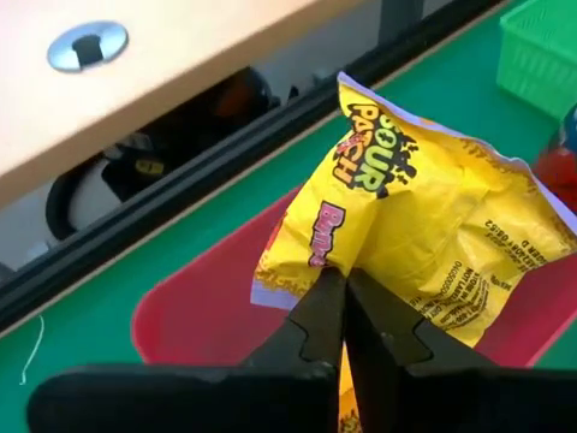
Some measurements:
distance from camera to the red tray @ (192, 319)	19.1 centimeters
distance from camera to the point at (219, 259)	18.8 centimeters
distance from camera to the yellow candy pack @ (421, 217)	9.6 centimeters
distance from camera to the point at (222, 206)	28.2 centimeters
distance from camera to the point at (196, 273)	18.4 centimeters
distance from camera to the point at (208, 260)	18.5 centimeters
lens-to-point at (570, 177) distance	20.5 centimeters
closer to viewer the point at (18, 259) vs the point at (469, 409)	the point at (469, 409)
